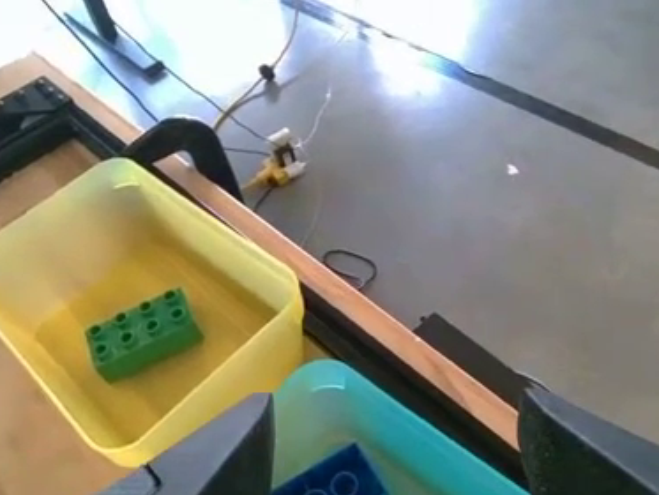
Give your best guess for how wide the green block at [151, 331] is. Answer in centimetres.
3.7 cm
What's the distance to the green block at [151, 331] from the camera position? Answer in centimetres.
34.4 cm
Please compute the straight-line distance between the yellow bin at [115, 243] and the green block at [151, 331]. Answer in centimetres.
9.9 cm
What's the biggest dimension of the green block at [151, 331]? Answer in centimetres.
6.1 cm
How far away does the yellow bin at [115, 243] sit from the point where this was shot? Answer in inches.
16.0 in
